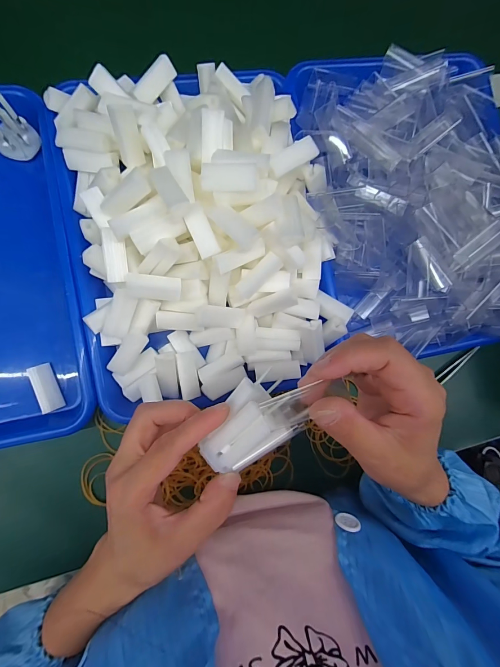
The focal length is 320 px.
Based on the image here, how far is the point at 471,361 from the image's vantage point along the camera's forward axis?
0.418 metres

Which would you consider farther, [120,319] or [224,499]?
[120,319]

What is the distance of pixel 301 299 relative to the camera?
1.042 ft

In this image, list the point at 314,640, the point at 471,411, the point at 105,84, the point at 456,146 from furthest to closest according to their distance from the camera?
the point at 471,411 → the point at 456,146 → the point at 105,84 → the point at 314,640

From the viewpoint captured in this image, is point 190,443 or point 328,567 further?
point 328,567

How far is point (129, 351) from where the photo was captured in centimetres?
29.3

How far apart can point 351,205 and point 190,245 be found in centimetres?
17.1

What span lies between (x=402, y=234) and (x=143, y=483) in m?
0.312

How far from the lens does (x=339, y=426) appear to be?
173 millimetres

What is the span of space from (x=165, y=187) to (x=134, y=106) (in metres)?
0.077

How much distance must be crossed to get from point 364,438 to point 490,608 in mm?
167

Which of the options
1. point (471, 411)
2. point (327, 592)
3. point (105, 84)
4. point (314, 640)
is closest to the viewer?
point (314, 640)

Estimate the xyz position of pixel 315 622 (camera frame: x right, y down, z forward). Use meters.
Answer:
(0.041, 0.181, 0.201)

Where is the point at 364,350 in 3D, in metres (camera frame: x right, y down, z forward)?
(0.062, 0.009, 0.172)

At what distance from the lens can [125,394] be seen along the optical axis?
31.1cm

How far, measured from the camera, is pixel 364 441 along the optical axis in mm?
181

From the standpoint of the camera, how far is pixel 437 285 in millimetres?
321

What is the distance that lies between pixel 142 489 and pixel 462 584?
0.250 meters

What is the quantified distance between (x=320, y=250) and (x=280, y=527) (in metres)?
0.243

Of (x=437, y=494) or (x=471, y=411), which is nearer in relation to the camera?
(x=437, y=494)

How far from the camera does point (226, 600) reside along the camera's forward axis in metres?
0.214

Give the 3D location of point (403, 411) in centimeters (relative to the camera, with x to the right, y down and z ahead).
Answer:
(8.9, 4.5, 18.6)

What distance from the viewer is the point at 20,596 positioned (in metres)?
0.404
